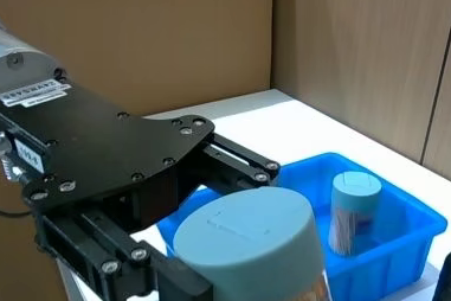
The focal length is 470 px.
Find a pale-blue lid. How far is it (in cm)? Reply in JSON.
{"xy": [252, 242], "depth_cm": 14.7}
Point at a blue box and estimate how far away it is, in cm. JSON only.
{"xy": [408, 242], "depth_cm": 42.3}
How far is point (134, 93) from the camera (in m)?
0.803
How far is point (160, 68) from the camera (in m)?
0.804
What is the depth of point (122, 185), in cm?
17.3
